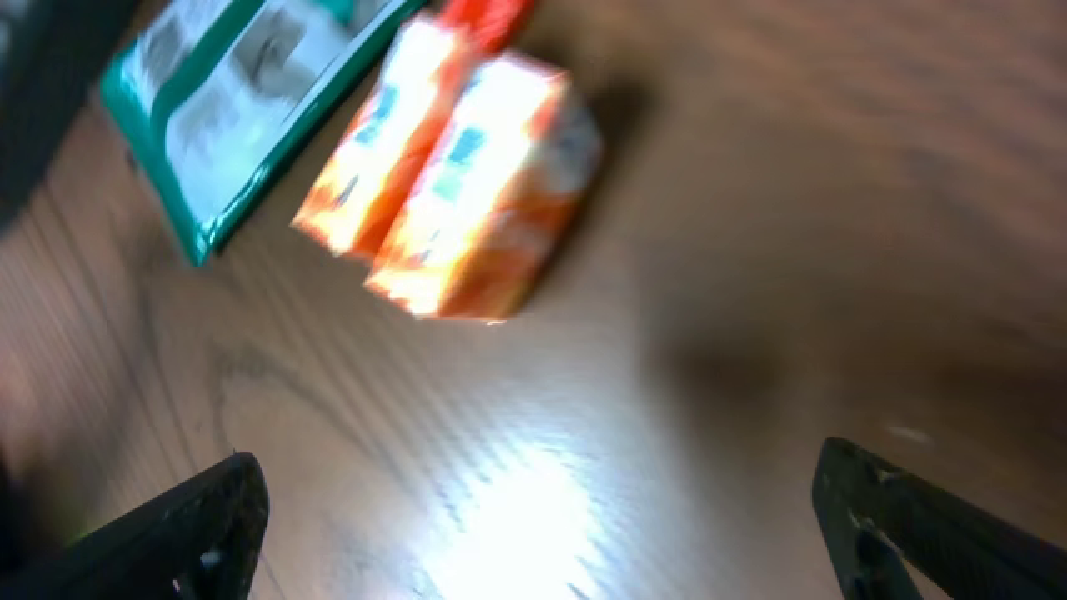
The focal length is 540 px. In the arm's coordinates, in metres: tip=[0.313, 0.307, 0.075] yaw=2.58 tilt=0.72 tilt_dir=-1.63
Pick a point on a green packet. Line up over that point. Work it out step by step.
Green packet: pixel (227, 82)
Where the gripper would land: (632, 454)
Gap right in the picture ~ -0.177 m
Gap up in the picture ~ 0.160 m
Picture right, in the arm's axes = (cos(yaw), sin(yaw)) = (cos(2.58), sin(2.58)) = (-0.846, 0.533)
Picture up, in the arm's axes = (-sin(yaw), cos(yaw)) = (-0.533, -0.846)
Move = gap right * picture right + gap up * picture up = -0.177 * (-0.846, 0.533) + 0.160 * (-0.533, -0.846) = (0.064, -0.230) m
New position = tip + move = (0.313, 0.307) + (0.064, -0.230) = (0.377, 0.077) m
Length of the move = sqrt(0.064**2 + (-0.230)**2) = 0.239 m
Lined up before moving (within 0.02 m)? 0.239 >= 0.02, so no
